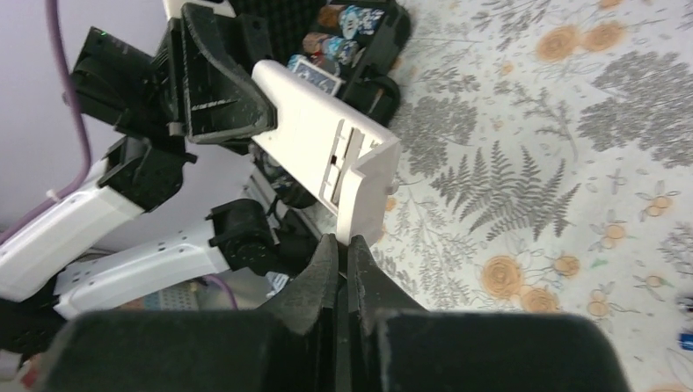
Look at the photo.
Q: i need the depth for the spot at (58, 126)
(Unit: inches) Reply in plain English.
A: About 24.2in from the camera.
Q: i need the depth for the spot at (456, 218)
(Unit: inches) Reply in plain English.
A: About 15.8in from the camera.
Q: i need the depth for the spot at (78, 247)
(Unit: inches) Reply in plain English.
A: About 15.7in from the camera.
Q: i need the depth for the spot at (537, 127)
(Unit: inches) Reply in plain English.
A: About 14.4in from the camera.
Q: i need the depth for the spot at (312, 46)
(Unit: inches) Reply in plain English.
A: About 25.2in from the camera.
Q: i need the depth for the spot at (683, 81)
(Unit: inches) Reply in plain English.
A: About 11.3in from the camera.
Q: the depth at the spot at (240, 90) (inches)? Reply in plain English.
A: The camera is 9.9in from the spot at (240, 90).
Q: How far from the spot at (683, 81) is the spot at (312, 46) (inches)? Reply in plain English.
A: My estimate is 19.7in.
